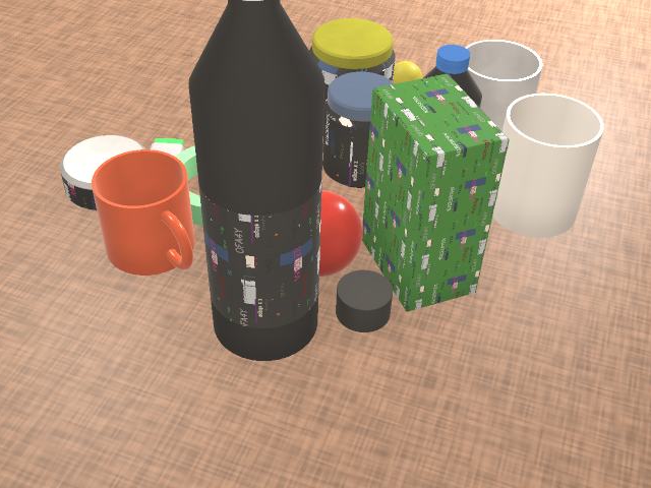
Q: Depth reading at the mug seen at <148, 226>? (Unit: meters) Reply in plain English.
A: The camera sees the mug seen at <148, 226> at a depth of 0.681 m.
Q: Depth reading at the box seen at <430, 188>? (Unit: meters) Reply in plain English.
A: The camera sees the box seen at <430, 188> at a depth of 0.605 m.
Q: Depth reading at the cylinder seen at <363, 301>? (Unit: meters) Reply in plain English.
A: The camera sees the cylinder seen at <363, 301> at a depth of 0.665 m.
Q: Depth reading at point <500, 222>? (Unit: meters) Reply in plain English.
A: The camera sees point <500, 222> at a depth of 0.780 m.
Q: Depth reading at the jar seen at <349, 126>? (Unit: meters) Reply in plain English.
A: The camera sees the jar seen at <349, 126> at a depth of 0.763 m.
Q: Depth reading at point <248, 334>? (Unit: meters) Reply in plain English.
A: The camera sees point <248, 334> at a depth of 0.632 m.
